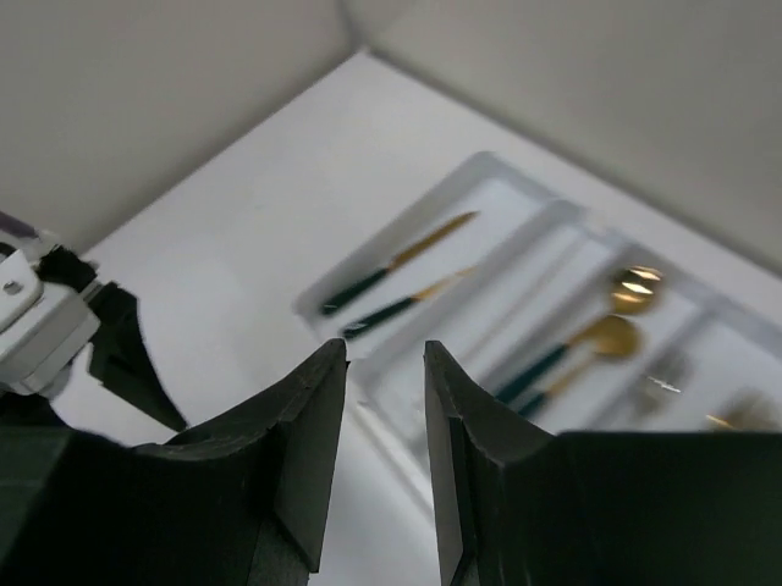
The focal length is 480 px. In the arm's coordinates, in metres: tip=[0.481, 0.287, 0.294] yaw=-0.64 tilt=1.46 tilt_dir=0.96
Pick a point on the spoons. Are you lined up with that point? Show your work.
Spoons: at (574, 346)
Spot straight below the gripper: (488, 504)
Offset right in the image ≈ 0.087 m
Offset up in the image ≈ 0.121 m
Image right, in the arm's axes = (cos(yaw), sin(yaw)) = (cos(-0.64), sin(-0.64)) = (0.802, -0.597)
Image up, in the arm's axes = (-sin(yaw), cos(yaw)) = (0.597, 0.802)
Move = offset right × image right + offset up × image up = 0.087 × (0.802, -0.597) + 0.121 × (0.597, 0.802) = (0.142, 0.045) m
New position = tip + move = (0.481, 0.287) + (0.142, 0.045) = (0.623, 0.332) m
Distance to move = √(0.142² + 0.045²) = 0.149 m
Lined up (within 0.02 m)? 0.149 ≥ 0.02, so no
